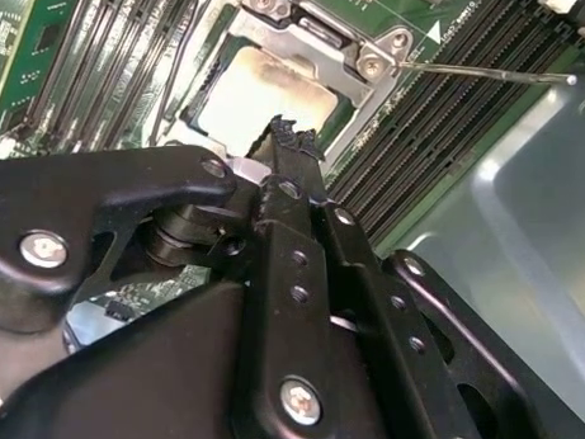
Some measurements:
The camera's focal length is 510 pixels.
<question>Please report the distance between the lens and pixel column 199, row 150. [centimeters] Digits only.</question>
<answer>11.3</answer>
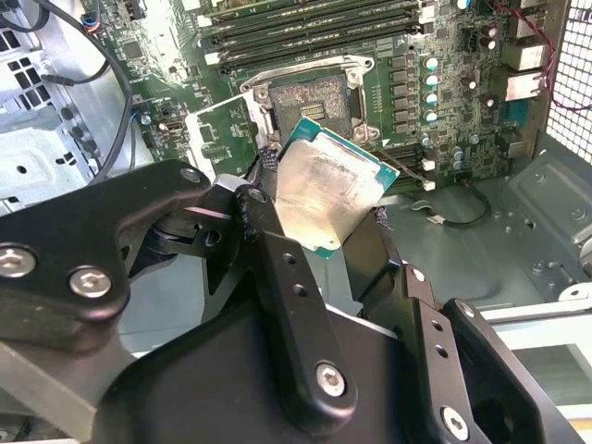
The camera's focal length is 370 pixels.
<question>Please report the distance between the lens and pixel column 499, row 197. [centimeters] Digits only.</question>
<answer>29.6</answer>
